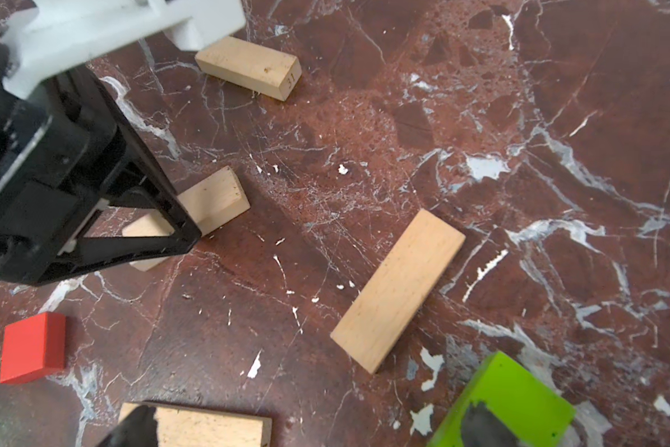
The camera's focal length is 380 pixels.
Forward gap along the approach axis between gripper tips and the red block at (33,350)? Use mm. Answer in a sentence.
The along-axis distance from the fingertips to the red block at (33,350) works out to 96 millimeters.
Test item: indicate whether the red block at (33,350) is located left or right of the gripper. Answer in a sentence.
To reach the red block at (33,350), the hand has to go left.
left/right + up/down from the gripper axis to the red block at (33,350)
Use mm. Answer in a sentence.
The sideways and vertical offset from the gripper's axis to the red block at (33,350) is 150 millimeters left and 76 millimeters down.
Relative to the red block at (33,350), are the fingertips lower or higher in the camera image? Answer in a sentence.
In the camera image, the fingertips appear lower than the red block at (33,350).
